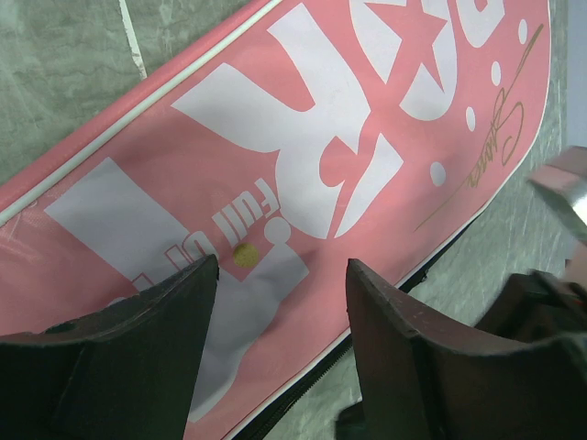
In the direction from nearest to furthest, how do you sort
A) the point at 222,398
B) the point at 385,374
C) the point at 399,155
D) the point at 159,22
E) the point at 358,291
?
the point at 385,374, the point at 358,291, the point at 159,22, the point at 222,398, the point at 399,155

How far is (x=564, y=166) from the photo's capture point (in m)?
0.14

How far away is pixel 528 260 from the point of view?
46.6 cm

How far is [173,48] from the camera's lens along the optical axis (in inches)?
5.88

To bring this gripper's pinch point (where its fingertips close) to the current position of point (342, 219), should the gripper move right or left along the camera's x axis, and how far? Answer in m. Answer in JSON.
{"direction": "right", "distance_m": 0.032}

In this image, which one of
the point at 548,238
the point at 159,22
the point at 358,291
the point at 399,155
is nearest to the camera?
the point at 358,291

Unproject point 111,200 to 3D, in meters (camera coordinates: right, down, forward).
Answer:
(-0.065, -0.008, 0.128)

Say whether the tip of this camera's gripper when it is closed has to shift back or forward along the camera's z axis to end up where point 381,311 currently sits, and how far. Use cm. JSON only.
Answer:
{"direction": "back", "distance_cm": 5.8}

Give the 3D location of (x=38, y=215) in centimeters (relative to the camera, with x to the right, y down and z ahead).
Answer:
(-8.4, -0.2, 11.7)

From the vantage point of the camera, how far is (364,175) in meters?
0.19

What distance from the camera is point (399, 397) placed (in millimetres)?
76

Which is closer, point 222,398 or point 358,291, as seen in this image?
point 358,291

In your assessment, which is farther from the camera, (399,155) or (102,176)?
(399,155)

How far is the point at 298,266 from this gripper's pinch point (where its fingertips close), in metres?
0.03

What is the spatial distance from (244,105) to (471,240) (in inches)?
11.24

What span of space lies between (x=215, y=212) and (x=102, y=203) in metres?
0.04

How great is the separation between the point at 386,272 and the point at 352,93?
0.10 m

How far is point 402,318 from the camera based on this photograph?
8.5 centimetres

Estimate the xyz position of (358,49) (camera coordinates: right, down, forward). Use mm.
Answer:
(32, -85, 175)

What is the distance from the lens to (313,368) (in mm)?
198

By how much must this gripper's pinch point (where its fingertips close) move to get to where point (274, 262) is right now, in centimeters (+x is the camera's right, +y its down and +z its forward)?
(-0.2, 0.1, 2.0)

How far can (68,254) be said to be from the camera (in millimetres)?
122

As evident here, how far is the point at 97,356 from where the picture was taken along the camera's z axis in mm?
64

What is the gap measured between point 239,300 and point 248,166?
61mm

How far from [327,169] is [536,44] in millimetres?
281

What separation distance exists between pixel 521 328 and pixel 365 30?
155 millimetres

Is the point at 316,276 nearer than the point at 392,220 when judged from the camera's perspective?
Yes
